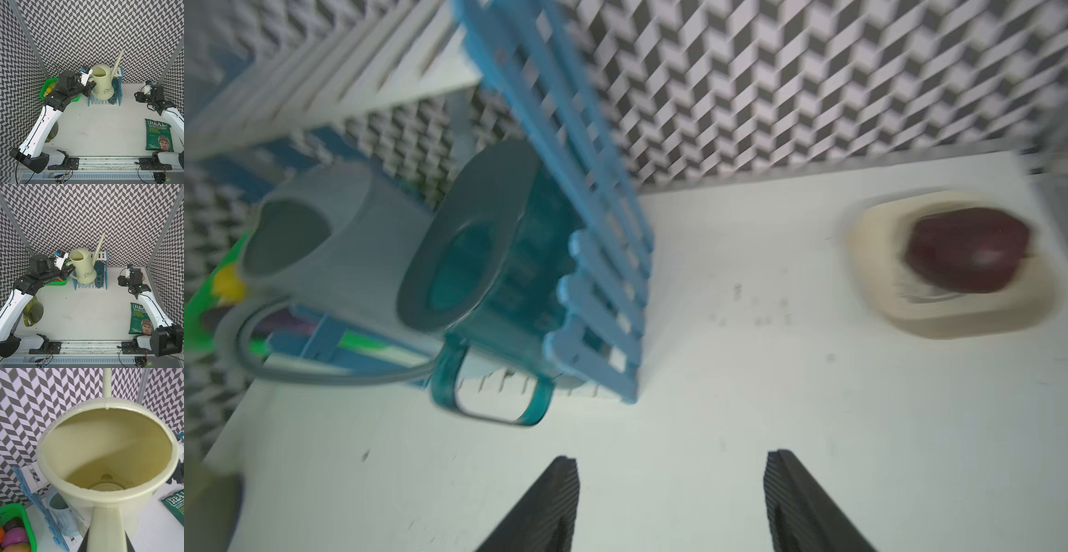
In the pointing direction, the distance still to close between the jaws and the dish near (x=949, y=306) is 20 centimetres.
Measured left/right from the fingertips, the dish near (x=949, y=306) sits 30 centimetres right.
